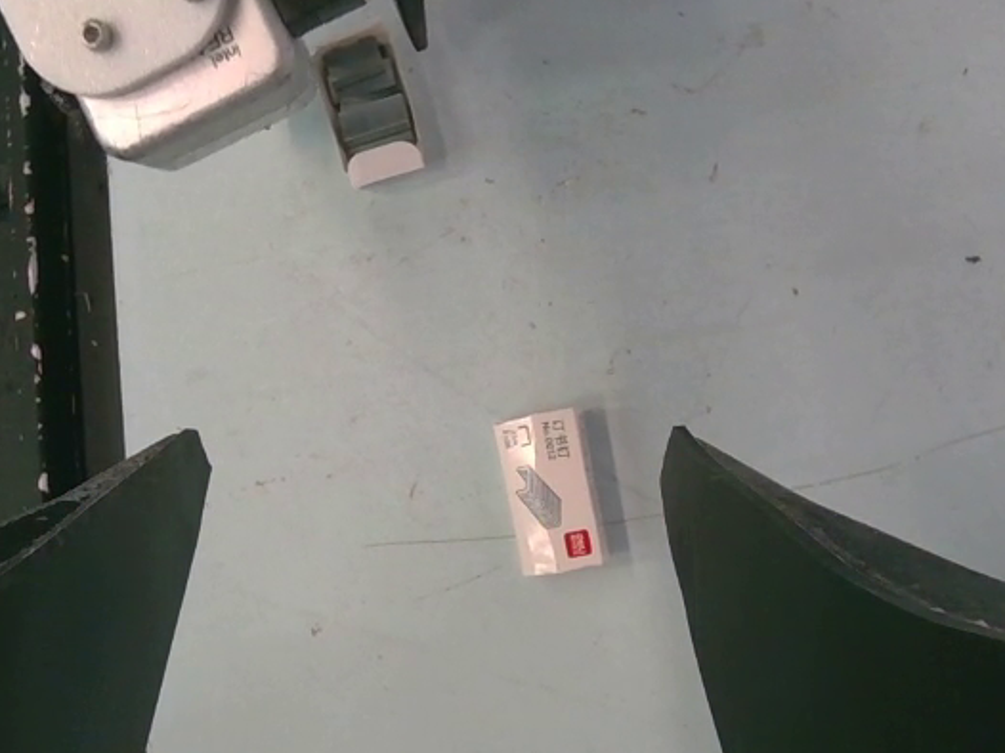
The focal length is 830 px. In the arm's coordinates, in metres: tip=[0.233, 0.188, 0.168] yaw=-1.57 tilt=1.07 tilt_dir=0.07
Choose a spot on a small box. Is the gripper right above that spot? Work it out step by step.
Small box: pixel (541, 438)
Going straight down, the gripper lands at: (492, 478)
Gap right in the picture ≈ 0.019 m
Gap up in the picture ≈ 0.013 m
Picture right, in the arm's axes = (cos(yaw), sin(yaw)) = (cos(-1.57), sin(-1.57)) = (0.001, -1.000)
Picture up, in the arm's axes = (-sin(yaw), cos(yaw)) = (1.000, 0.001)
Move = gap right × picture right + gap up × picture up = 0.019 × (0.001, -1.000) + 0.013 × (1.000, 0.001) = (0.013, -0.019) m
New position = tip + move = (0.233, 0.188) + (0.013, -0.019) = (0.246, 0.169) m
Distance to move = √(0.013² + (-0.019)²) = 0.023 m
Lined up (within 0.02 m)? 0.023 ≥ 0.02, so no
